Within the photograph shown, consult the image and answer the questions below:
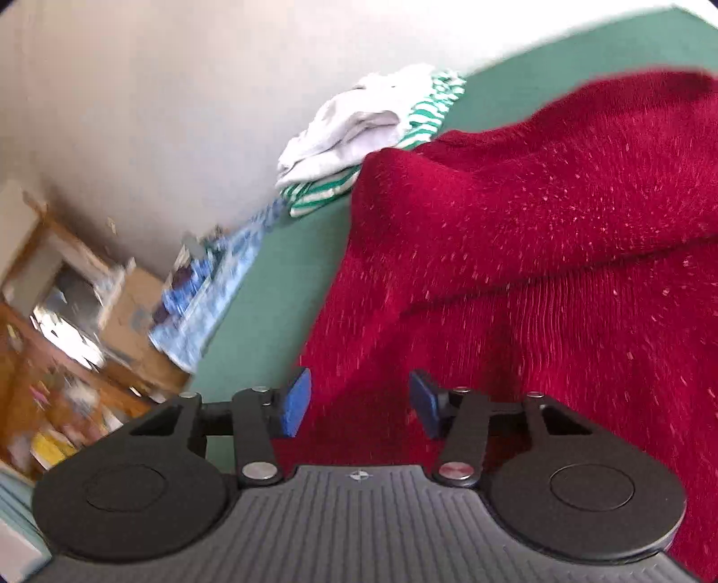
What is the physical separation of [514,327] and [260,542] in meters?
0.149

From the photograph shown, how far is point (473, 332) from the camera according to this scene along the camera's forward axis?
0.567 ft

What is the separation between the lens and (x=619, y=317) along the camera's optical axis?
0.387 ft

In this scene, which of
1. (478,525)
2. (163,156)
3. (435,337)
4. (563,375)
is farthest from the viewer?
(163,156)

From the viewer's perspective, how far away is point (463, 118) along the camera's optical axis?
1.072 feet

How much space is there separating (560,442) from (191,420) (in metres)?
0.091

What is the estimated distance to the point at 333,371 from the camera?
0.722ft

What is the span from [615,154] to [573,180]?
3.7cm

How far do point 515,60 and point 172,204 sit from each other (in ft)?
3.188

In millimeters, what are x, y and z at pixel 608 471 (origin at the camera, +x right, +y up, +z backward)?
(52, -37, -49)

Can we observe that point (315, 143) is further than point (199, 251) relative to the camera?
No

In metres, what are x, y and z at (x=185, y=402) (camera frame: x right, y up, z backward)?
(-0.051, -0.030, -0.083)

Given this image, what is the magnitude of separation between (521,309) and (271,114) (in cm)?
63.1

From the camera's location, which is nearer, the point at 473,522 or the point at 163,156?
the point at 473,522

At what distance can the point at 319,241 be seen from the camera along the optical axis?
378mm

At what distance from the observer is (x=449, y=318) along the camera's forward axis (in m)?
0.188

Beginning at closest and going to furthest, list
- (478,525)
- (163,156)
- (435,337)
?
(478,525), (435,337), (163,156)

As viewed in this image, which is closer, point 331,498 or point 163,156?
point 331,498

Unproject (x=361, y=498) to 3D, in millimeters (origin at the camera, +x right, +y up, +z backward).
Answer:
(-1, -37, -53)

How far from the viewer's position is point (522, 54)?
1.122ft

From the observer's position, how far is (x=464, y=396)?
0.313 feet

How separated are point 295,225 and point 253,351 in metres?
0.235

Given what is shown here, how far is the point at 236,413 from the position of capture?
0.269 feet
